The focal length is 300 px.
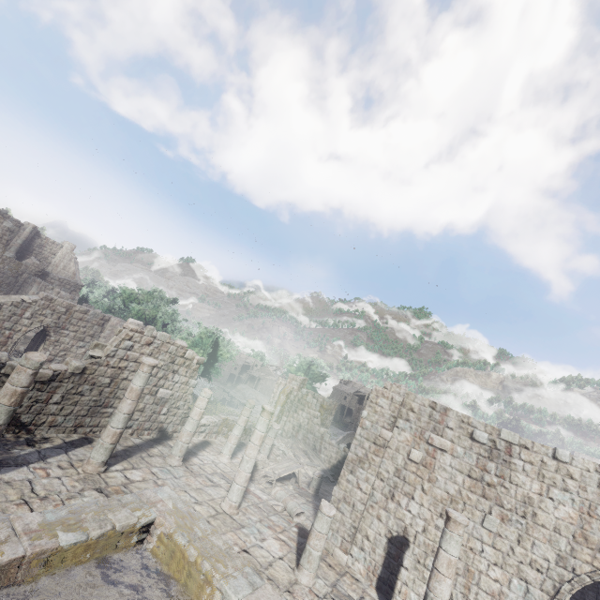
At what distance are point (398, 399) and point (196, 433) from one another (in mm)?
11902

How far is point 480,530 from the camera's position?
10.0 metres

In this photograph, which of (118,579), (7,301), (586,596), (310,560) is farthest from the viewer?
(7,301)

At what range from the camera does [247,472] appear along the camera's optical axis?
11398mm

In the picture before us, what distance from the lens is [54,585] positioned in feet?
20.9

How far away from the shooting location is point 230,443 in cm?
1608

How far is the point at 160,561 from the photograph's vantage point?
26.4 ft

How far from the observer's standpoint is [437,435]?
1159 cm

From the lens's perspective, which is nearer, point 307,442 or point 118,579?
point 118,579

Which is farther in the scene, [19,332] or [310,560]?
[19,332]

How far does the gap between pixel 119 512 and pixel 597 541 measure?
13.8 metres

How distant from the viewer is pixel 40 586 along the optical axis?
20.2ft

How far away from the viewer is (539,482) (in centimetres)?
988

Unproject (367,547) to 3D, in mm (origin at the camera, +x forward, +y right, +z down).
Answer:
(11227, 2508, 9279)

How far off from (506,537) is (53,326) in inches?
1051

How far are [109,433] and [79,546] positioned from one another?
383 cm

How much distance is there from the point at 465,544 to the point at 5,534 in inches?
503

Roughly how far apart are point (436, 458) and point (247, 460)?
7.13 metres

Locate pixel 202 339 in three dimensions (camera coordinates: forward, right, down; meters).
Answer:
(35.03, -11.44, 4.65)

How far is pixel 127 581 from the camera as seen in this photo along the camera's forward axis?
7.07 m

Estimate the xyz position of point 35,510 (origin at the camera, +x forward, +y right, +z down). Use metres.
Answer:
(7.67, -6.77, 5.38)

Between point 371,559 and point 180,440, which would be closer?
point 371,559

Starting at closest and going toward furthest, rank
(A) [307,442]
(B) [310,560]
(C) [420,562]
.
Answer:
(B) [310,560] < (C) [420,562] < (A) [307,442]
